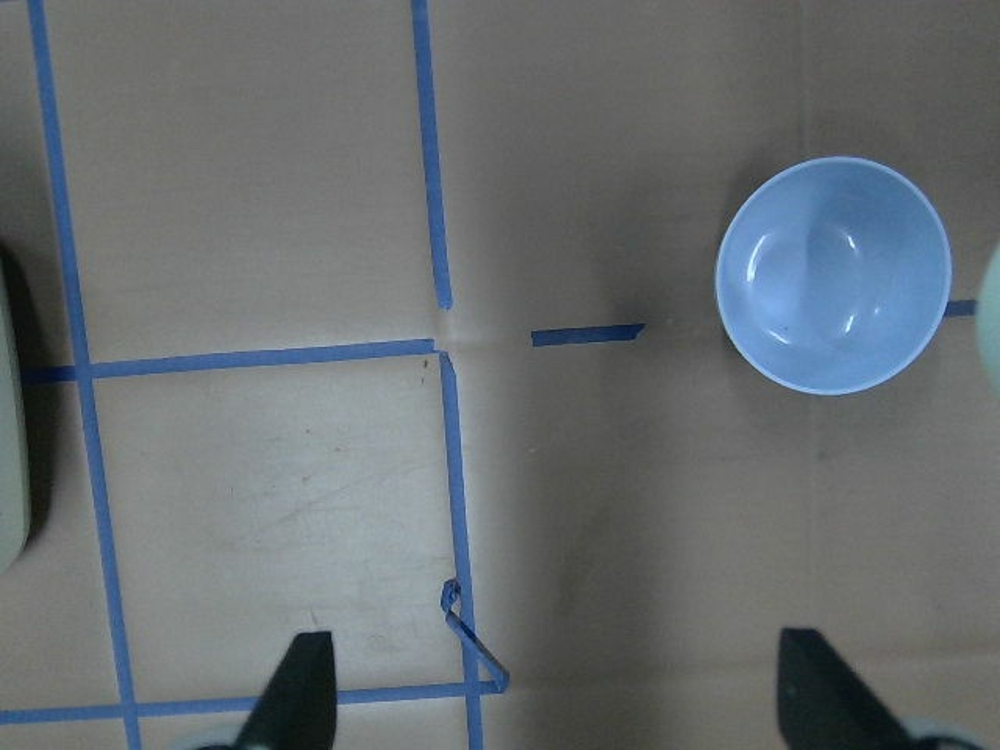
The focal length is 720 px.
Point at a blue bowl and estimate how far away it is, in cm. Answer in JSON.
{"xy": [835, 257], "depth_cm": 45.8}
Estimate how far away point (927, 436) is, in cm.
48.1
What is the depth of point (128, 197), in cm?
46.4
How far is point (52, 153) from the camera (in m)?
0.46
